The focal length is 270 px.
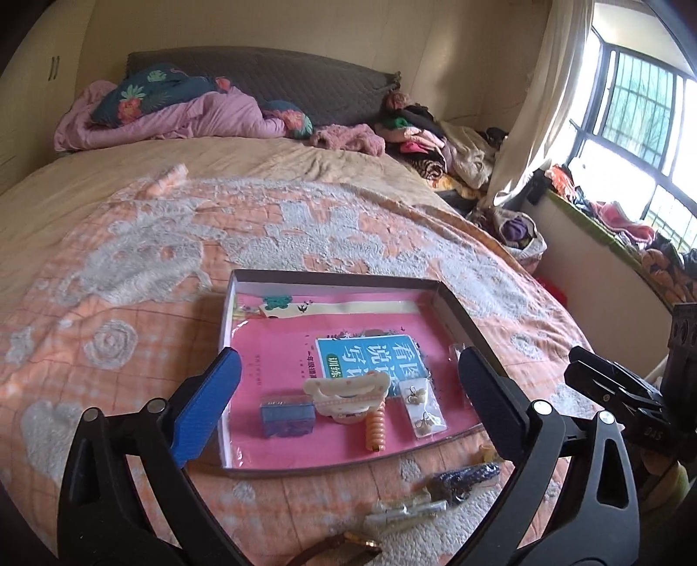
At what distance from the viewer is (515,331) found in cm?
39.7

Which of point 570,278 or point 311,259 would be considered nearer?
point 311,259

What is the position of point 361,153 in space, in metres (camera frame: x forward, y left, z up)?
(1.340, -0.072, 0.670)

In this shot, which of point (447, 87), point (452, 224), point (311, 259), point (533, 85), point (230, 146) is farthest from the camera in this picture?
point (447, 87)

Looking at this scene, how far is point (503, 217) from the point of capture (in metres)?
1.459

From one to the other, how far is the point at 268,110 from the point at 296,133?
20.4cm

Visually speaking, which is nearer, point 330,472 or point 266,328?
point 330,472

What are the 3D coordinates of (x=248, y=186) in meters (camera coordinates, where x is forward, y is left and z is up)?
(0.617, 0.249, 0.230)

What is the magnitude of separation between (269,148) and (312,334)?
100.0 centimetres

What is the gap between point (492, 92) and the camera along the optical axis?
5.563ft

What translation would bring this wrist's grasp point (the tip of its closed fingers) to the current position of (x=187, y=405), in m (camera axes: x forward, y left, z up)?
(-0.065, 0.049, -0.005)

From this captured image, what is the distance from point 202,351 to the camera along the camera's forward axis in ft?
0.780

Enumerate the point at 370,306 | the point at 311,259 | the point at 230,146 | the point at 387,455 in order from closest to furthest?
the point at 387,455 → the point at 370,306 → the point at 311,259 → the point at 230,146

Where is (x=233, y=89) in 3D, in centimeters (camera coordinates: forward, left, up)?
(129.6, 73.7, 121.3)

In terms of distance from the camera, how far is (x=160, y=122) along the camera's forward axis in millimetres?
896

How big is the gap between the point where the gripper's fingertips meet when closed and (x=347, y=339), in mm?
178

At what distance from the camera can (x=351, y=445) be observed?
8.02 inches

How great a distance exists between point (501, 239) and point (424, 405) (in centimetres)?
147.7

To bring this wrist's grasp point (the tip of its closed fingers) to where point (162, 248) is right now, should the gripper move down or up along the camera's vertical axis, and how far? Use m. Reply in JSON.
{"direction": "up", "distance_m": 0.079}

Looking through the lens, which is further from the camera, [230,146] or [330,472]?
[230,146]

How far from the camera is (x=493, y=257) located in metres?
0.625

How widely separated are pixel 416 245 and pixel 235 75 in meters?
1.790

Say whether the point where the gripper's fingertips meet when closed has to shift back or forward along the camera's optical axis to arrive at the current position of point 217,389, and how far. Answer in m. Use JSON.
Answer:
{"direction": "back", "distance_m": 0.045}

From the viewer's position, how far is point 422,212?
78.7 centimetres

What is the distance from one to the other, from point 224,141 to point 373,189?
762 millimetres

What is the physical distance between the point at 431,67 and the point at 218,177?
2.185 metres

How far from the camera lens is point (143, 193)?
17.60 inches
